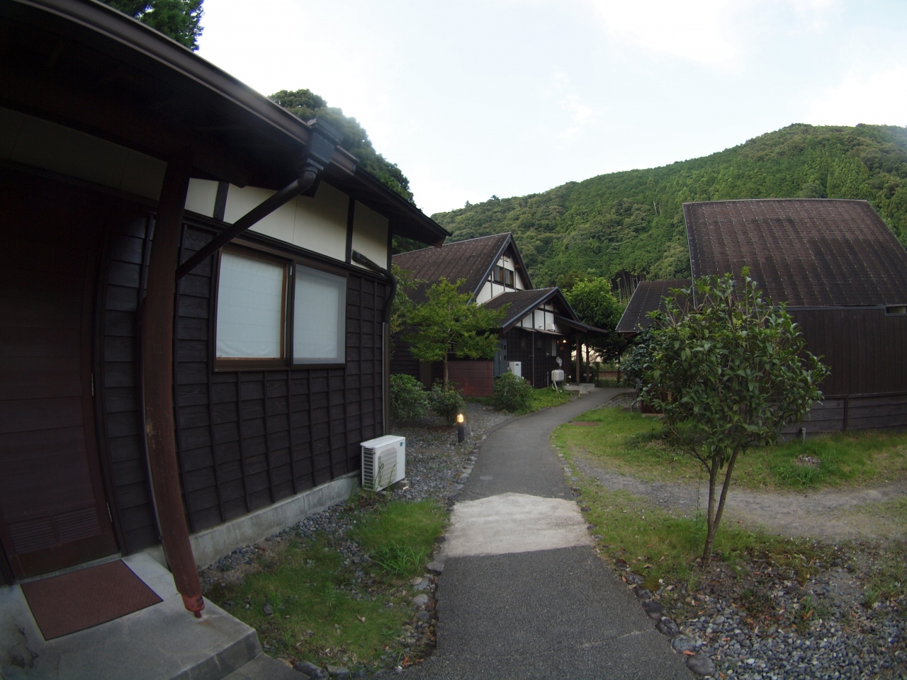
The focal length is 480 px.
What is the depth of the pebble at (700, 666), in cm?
273.8
